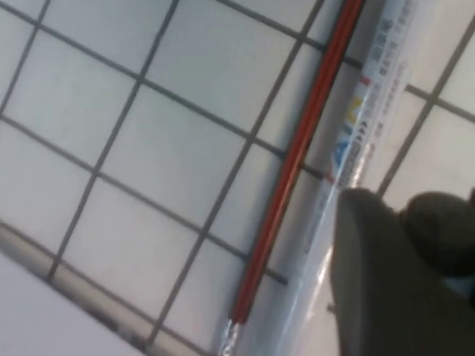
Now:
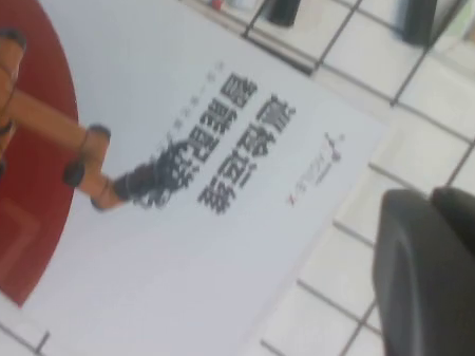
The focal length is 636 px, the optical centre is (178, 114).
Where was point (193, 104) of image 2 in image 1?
out of view
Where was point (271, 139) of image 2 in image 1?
out of view
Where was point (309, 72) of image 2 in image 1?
out of view
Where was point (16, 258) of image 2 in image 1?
out of view
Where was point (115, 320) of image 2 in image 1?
out of view
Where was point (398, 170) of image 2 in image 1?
out of view
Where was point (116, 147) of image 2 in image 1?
out of view
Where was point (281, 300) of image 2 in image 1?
out of view
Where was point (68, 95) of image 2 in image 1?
out of view
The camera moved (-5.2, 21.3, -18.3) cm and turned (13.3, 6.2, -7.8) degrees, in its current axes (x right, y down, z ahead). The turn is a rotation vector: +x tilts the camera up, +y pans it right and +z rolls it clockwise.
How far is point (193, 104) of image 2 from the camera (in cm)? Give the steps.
Match in image 1: out of view, so can't triangulate
Depth ~ 38.8 cm
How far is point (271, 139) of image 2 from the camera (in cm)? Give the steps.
Match in image 1: out of view, so can't triangulate
Depth ~ 37.5 cm
